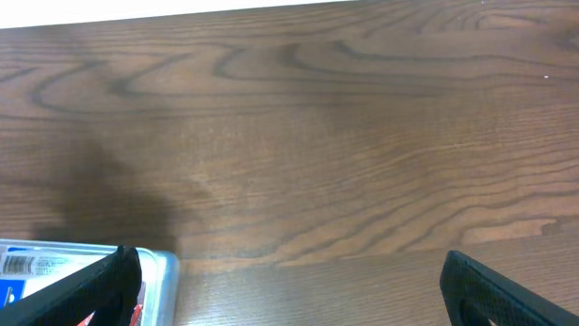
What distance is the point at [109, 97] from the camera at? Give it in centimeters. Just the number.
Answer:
39.8
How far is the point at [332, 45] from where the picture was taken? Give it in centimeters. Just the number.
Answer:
42.1
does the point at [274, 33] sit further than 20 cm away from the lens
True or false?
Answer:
true
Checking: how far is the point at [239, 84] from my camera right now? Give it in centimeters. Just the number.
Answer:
40.4
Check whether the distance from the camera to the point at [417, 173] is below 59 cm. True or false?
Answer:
true
